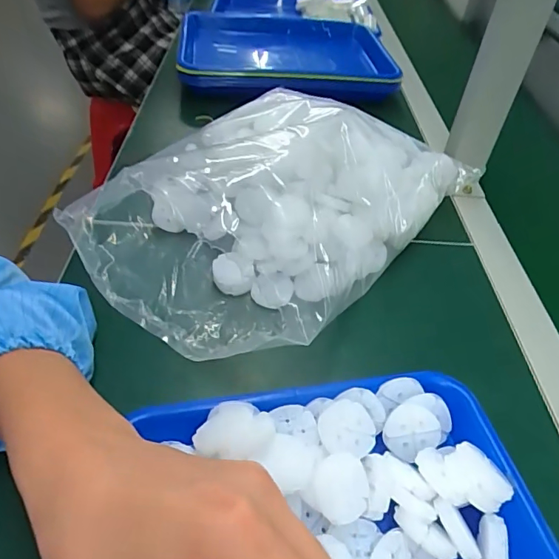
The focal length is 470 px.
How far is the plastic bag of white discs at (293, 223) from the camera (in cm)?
46.5
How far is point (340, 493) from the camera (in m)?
0.260
